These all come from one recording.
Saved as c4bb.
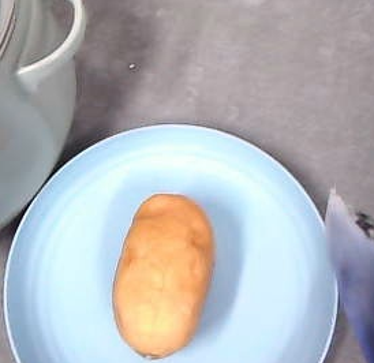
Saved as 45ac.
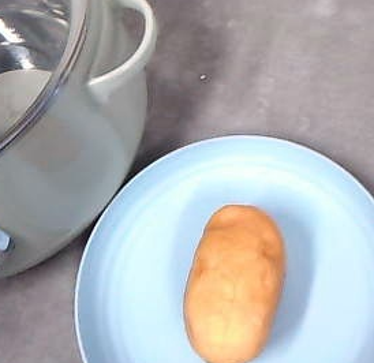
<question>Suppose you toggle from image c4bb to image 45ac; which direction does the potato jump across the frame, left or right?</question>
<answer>right</answer>
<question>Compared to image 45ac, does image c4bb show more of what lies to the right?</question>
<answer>yes</answer>
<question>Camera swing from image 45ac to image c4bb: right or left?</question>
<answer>right</answer>
